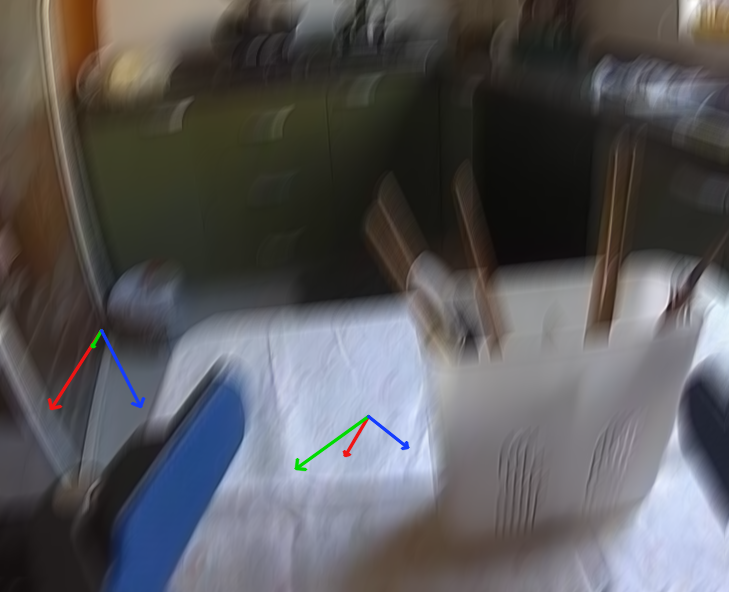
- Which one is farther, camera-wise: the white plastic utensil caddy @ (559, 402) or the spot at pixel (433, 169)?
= spot at pixel (433, 169)
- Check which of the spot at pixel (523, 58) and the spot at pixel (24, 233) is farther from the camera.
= spot at pixel (523, 58)
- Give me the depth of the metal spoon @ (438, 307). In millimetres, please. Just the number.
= 254
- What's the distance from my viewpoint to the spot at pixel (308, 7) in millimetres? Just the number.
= 2089
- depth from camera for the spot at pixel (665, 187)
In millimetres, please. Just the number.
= 890
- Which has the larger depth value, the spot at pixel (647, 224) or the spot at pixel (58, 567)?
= spot at pixel (647, 224)
